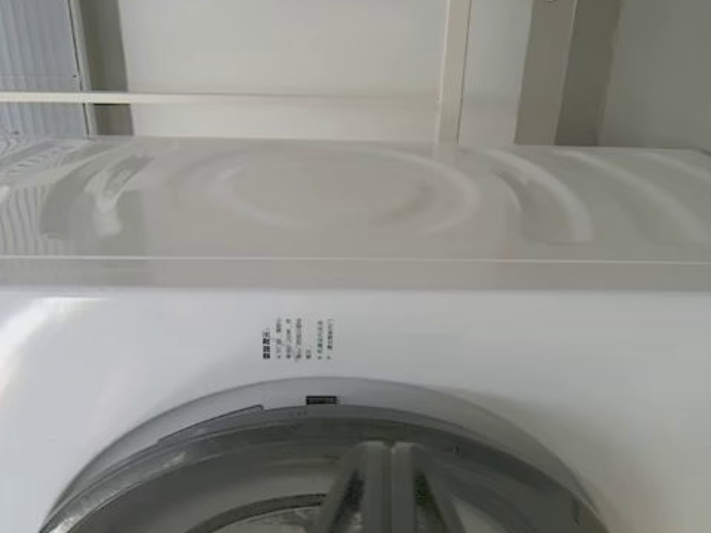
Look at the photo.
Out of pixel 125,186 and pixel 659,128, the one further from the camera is pixel 659,128.
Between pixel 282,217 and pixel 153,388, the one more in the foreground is pixel 153,388.
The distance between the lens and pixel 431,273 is 46.2 cm.
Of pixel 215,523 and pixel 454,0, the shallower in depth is pixel 215,523.
